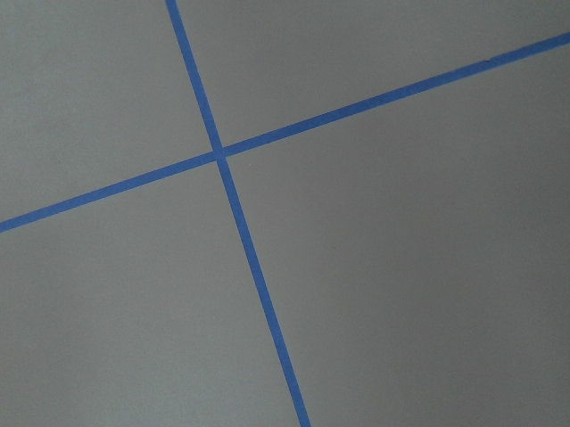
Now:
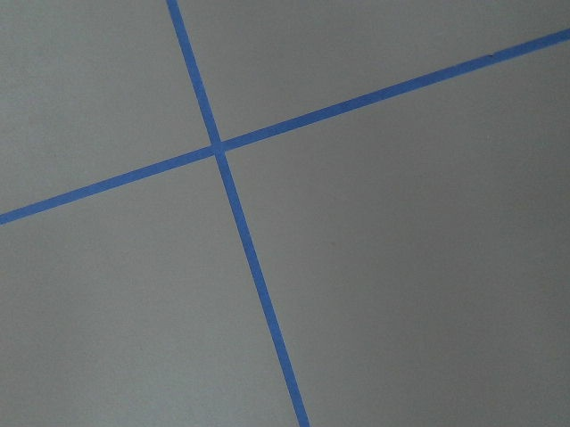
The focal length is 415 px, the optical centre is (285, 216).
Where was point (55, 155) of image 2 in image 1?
[59, 162]
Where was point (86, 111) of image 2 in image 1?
[90, 118]
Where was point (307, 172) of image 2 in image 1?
[307, 177]
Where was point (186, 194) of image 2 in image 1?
[188, 199]
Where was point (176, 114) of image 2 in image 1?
[177, 120]
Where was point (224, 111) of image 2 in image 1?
[225, 118]
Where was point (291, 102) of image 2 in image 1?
[291, 108]
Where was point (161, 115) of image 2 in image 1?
[163, 121]
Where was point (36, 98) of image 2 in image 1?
[40, 106]
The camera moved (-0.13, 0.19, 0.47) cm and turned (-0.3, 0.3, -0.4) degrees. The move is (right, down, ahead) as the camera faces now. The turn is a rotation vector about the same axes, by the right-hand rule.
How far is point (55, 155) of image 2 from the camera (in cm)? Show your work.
In image 1: (59, 162)
Lens distortion: small
With the camera's turn undone = (59, 162) rotated by (0.3, -0.3, 0.4) degrees = (56, 158)
Disparity in y = 158 - 155 = 3 px, too small to triangulate
Estimated depth ~ 38.1 cm
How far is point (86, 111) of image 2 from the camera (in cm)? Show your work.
In image 1: (90, 118)
Lens distortion: small
With the camera's turn undone = (90, 118) rotated by (0.3, -0.3, 0.4) degrees = (88, 114)
Disparity in y = 114 - 111 = 3 px, too small to triangulate
Estimated depth ~ 37.6 cm
